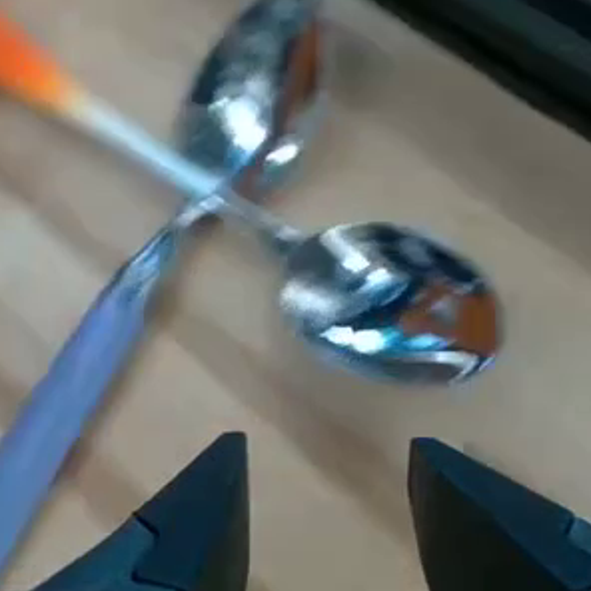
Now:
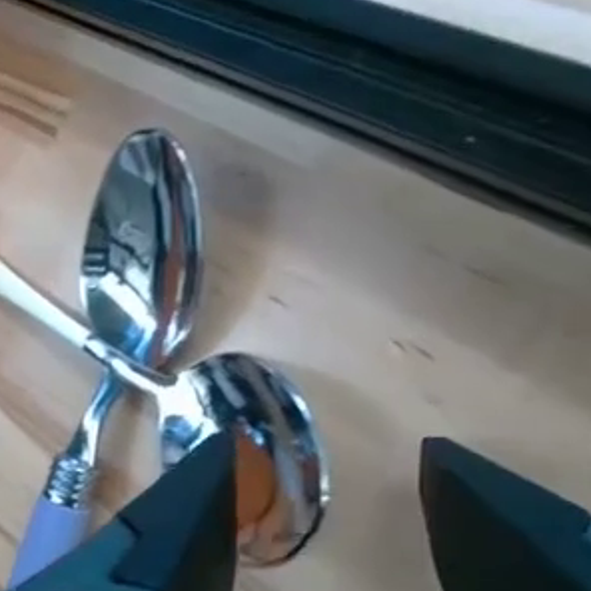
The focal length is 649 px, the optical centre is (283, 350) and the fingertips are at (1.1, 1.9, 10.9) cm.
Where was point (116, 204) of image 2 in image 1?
[243, 43]
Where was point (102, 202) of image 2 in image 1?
[224, 44]
